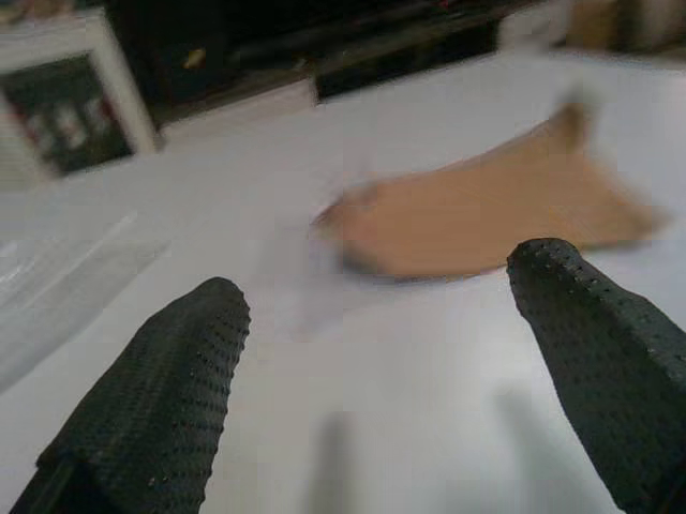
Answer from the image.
estimated 3D distance, point [670, 259] to point [526, 172]: 117 mm
point [670, 259] z-depth: 234 mm
nearest to cam (point [526, 172]|point [175, 472]): Point [175, 472]
